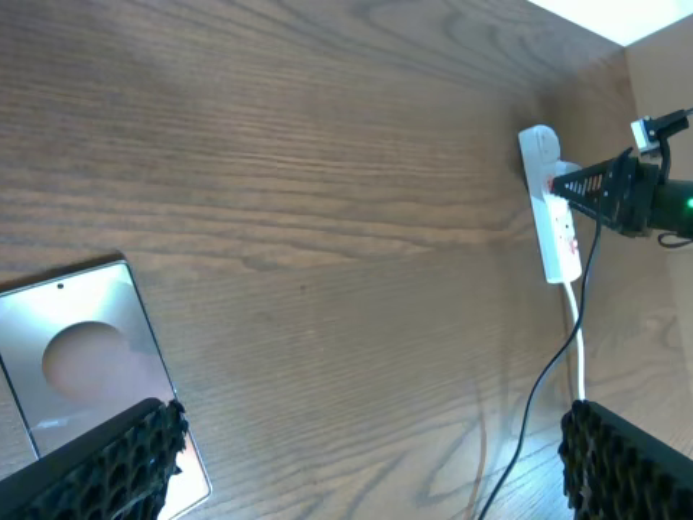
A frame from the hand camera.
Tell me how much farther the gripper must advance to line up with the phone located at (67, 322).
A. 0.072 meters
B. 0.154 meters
B. 0.154 meters
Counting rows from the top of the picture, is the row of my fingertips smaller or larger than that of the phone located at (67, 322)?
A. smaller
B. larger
B. larger
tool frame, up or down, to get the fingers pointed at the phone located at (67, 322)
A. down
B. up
A. down
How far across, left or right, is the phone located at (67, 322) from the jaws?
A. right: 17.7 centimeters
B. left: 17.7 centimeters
B. left: 17.7 centimeters
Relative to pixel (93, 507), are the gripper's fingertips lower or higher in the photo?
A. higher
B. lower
A. higher
